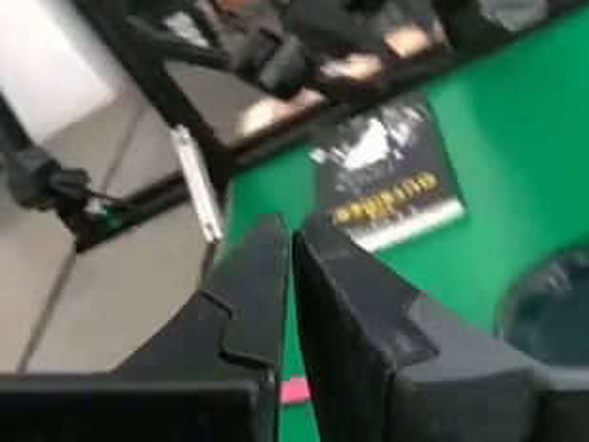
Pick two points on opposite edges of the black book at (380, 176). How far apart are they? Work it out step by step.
True span ≈ 11.5 cm
Edges: (317, 203), (445, 150)
Apparent span = √((445 − 317)² + (203 − 150)²) = 139 px
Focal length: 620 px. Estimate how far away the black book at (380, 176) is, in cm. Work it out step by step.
Distance from the camera = focal length × true span ÷ apparent span = 620 × 11.5 ÷ 139 = 51.3 cm
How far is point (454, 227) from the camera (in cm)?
44.2
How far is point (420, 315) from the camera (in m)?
0.069
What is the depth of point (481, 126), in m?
0.500
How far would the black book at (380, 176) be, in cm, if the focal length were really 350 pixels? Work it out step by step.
Distance from the camera = focal length × true span ÷ apparent span = 350 × 11.5 ÷ 139 = 29.0 cm
